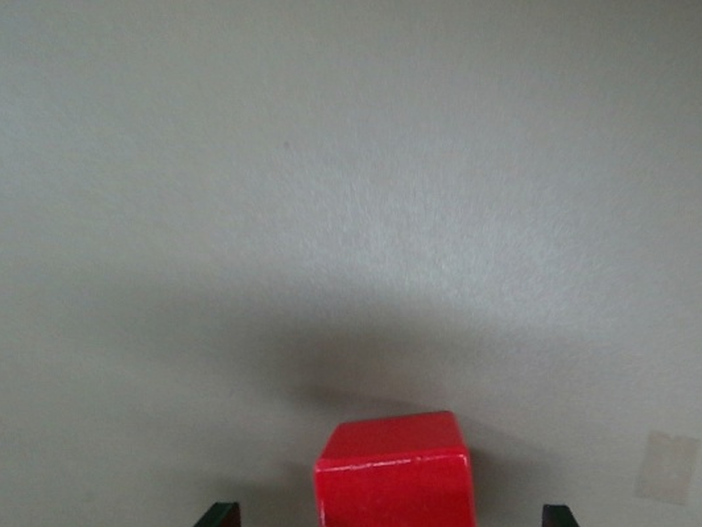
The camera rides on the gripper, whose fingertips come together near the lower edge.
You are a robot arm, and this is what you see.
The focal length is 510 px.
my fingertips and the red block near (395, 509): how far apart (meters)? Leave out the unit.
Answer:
0.003
